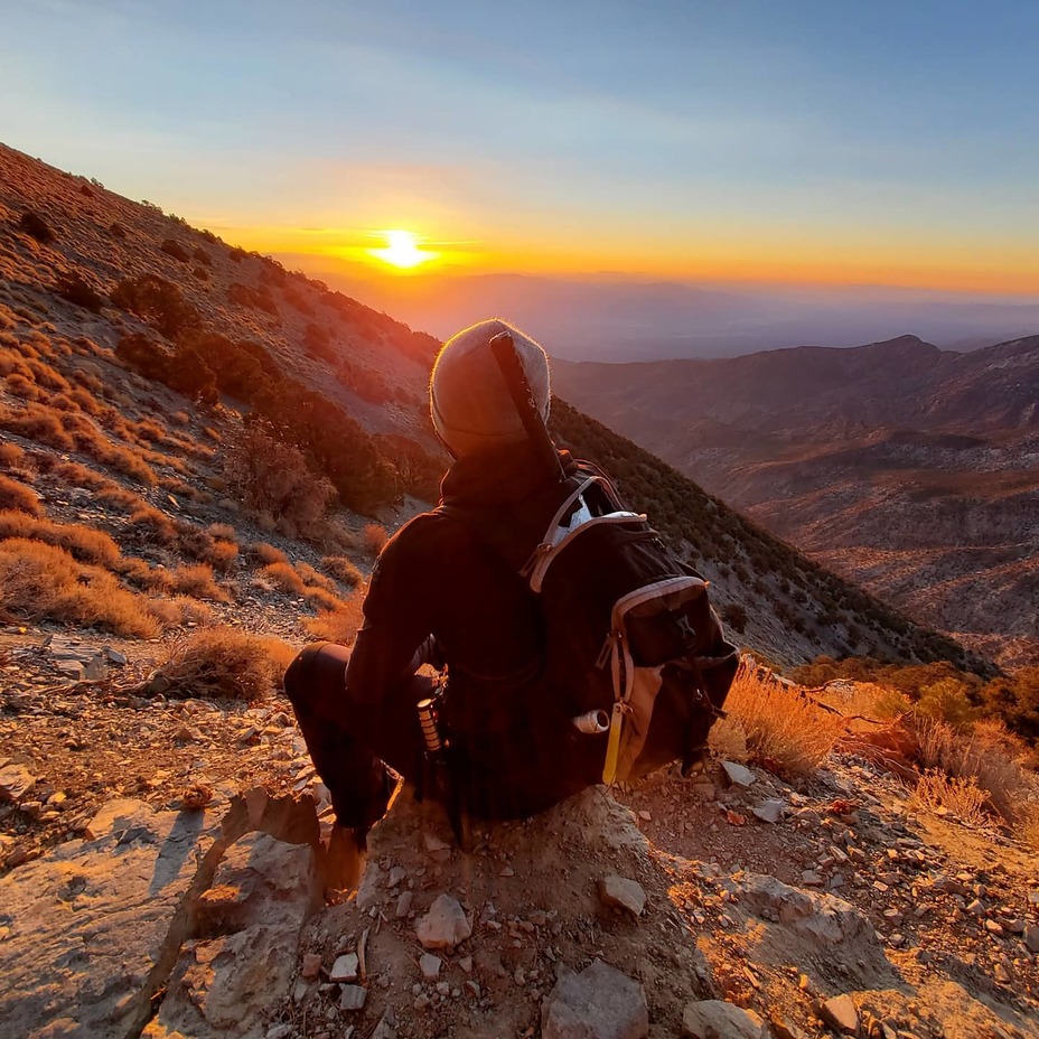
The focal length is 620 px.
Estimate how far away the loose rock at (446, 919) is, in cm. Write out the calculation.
Opposite edges: (444, 894), (444, 951)
Actual span: about 16.3 cm
Apparent span = 951 - 894 = 57 px
Distance = focal length * actual span / apparent span = 620 * 16.3 / 57 = 177.3 cm
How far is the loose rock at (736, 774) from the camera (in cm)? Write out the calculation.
Opposite edges: (721, 766), (755, 778)
Actual span: about 18.7 cm
Apparent span = sqrt((755 - 721)^2 + (778 - 766)^2) = 36 px
Distance = focal length * actual span / apparent span = 620 * 18.7 / 36 = 322.1 cm
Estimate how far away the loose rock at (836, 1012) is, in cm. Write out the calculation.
Opposite edges: (820, 1014), (858, 1014)
Actual span: about 10.5 cm
Apparent span = 858 - 820 = 38 px
Distance = focal length * actual span / apparent span = 620 * 10.5 / 38 = 171.3 cm
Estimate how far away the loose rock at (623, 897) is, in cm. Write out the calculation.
Opposite edges: (599, 882), (645, 906)
Actual span: about 15.9 cm
Apparent span = sqrt((645 - 599)^2 + (906 - 882)^2) = 52 px
Distance = focal length * actual span / apparent span = 620 * 15.9 / 52 = 189.6 cm
